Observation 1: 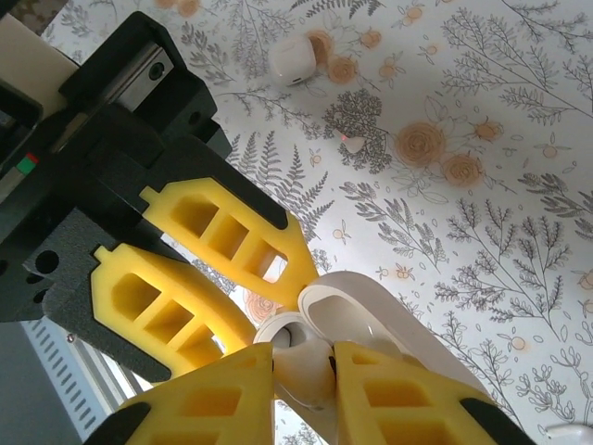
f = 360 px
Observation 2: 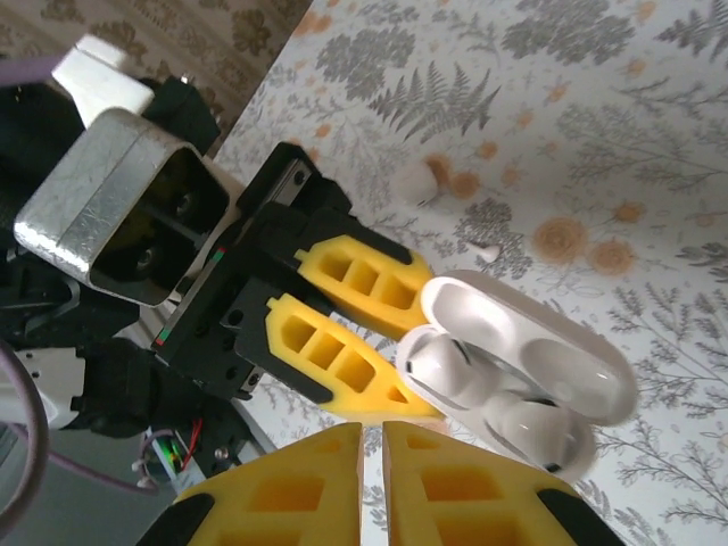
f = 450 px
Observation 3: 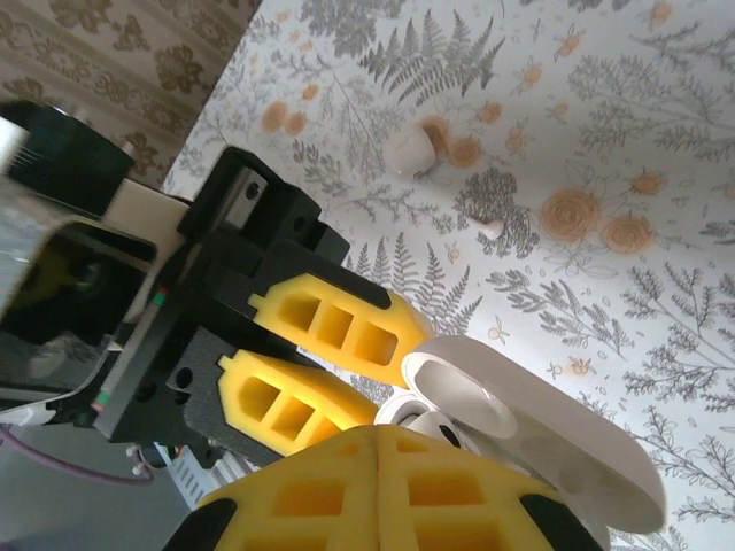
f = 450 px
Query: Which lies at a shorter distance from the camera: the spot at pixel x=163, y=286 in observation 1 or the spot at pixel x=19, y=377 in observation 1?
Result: the spot at pixel x=163, y=286 in observation 1
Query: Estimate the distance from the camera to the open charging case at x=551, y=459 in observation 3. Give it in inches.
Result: ~3.8 inches
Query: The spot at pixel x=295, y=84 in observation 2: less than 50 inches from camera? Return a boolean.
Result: true
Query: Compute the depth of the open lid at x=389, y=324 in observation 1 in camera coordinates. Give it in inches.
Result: ~3.2 inches
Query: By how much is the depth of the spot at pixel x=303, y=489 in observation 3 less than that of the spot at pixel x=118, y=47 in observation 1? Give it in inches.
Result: 1.2 inches
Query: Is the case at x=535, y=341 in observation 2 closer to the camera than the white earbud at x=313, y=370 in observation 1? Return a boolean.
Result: false
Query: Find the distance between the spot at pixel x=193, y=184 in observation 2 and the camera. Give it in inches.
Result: ~4.6 inches
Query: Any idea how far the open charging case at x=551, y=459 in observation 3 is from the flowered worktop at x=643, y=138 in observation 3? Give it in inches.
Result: ~11.9 inches
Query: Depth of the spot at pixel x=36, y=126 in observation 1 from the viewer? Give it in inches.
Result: ~3.9 inches
